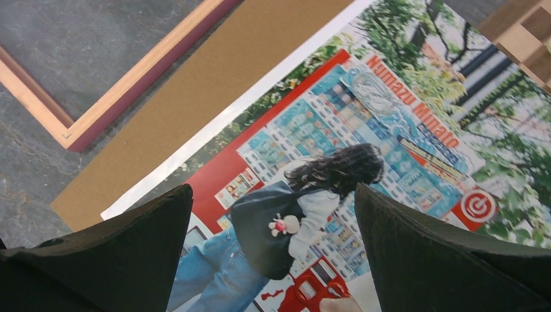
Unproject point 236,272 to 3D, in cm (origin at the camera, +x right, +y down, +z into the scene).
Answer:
(-3.5, 10.7, 26.1)

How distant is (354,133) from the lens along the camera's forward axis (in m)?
0.267

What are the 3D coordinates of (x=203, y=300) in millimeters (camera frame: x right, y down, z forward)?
(-66, 134, 260)

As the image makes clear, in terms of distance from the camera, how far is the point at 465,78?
0.862 ft

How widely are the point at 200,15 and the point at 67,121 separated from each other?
178mm

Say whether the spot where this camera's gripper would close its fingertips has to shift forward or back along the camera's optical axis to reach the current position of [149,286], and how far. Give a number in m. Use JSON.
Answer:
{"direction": "back", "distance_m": 0.049}

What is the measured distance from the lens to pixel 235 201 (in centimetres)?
26.9

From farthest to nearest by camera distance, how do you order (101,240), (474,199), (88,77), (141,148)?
(88,77) > (141,148) > (474,199) > (101,240)

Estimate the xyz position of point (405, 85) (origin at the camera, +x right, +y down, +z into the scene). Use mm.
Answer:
(126, -69, 268)

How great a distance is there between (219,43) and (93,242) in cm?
25.9

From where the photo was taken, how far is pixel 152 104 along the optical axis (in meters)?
0.290

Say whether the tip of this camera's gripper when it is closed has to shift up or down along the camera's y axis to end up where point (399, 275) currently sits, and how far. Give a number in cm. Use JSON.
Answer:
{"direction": "down", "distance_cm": 2.4}

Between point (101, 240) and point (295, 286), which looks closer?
point (101, 240)

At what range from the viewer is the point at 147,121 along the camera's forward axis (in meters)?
0.287

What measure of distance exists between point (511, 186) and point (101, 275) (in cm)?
31.0

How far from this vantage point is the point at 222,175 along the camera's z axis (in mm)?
274

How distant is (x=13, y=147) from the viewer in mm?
297

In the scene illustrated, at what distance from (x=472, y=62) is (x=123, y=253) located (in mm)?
318

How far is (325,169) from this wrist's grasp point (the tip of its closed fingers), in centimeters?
12.6

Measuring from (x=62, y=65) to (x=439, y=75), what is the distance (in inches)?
15.69

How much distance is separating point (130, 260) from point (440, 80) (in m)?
0.290

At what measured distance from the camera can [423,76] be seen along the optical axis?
0.877 ft

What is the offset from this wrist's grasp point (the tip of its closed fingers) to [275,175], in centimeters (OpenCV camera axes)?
(0.2, 0.1, 12.0)

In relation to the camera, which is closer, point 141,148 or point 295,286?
point 295,286

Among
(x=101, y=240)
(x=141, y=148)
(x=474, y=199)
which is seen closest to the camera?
(x=101, y=240)

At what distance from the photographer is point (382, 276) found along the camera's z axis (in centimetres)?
11.1
